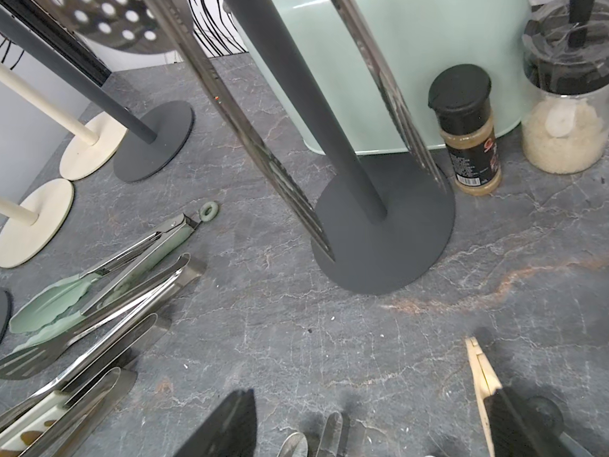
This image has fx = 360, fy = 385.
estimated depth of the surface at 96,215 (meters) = 0.560
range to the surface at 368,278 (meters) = 0.306
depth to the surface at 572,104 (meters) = 0.200
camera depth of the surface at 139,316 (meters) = 0.401
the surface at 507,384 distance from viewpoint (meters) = 0.224
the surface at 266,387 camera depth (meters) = 0.315
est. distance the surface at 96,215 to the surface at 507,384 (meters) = 0.548
